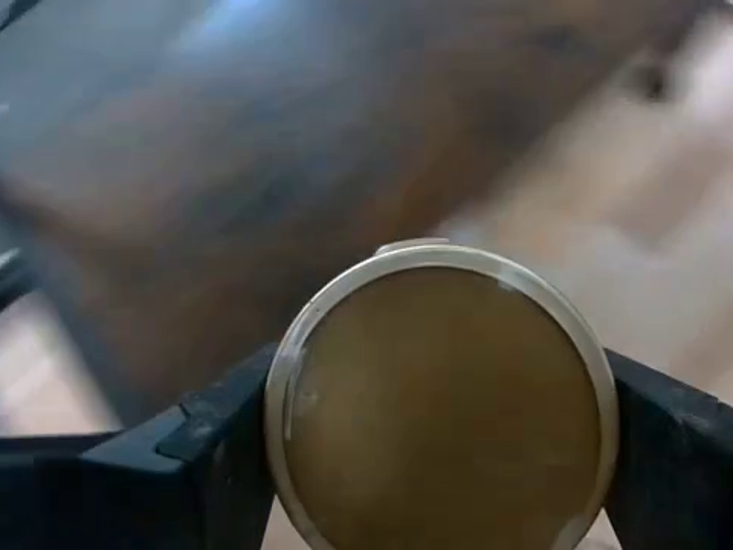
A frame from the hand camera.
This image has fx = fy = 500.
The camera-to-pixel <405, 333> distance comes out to 3in.
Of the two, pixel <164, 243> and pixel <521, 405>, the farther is pixel <164, 243>.
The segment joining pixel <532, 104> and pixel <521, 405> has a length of 9in.
